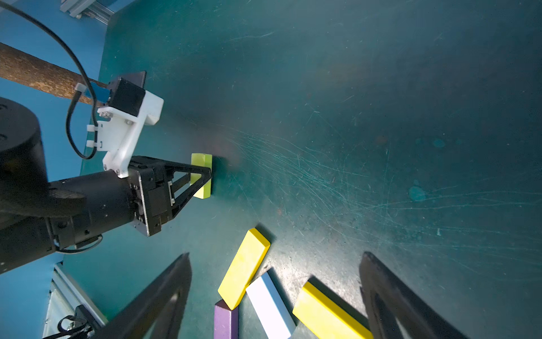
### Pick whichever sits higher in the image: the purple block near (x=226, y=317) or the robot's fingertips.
the robot's fingertips

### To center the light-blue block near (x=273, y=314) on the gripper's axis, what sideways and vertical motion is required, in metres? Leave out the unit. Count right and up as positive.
[0.003, -0.148]

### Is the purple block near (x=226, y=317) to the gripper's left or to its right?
left

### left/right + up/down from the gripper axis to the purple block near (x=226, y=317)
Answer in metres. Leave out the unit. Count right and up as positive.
[-0.056, -0.182]

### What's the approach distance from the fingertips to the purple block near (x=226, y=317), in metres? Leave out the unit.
0.070

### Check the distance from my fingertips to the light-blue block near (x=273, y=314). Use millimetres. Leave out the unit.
159

